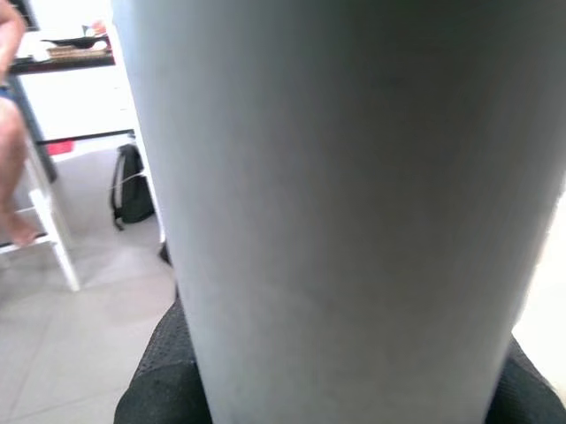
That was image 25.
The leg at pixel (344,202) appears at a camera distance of 46 mm.
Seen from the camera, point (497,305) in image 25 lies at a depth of 55 mm.
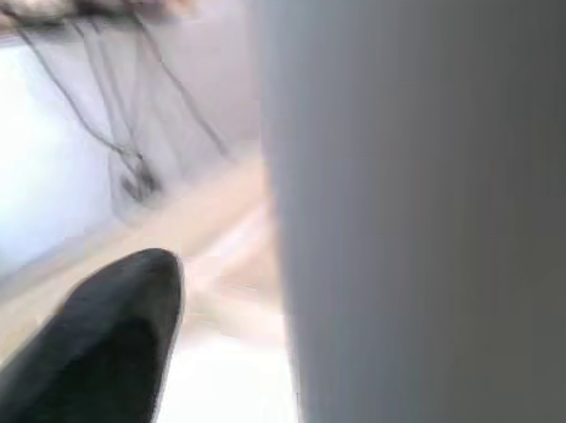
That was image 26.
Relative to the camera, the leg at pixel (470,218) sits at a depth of 43 mm.
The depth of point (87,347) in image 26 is 68 mm.
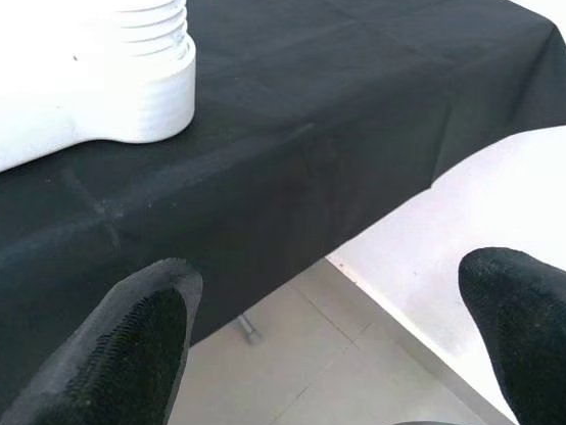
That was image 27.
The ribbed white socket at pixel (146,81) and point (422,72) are 225 mm apart.
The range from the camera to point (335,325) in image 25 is 54 mm.
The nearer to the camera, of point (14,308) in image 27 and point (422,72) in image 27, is point (14,308) in image 27.
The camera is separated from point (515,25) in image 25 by 38 mm.
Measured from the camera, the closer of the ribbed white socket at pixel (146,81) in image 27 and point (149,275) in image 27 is point (149,275) in image 27.
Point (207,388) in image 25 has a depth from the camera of 67 mm.
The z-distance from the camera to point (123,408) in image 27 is 64 mm.
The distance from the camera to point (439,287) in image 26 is 46 mm.
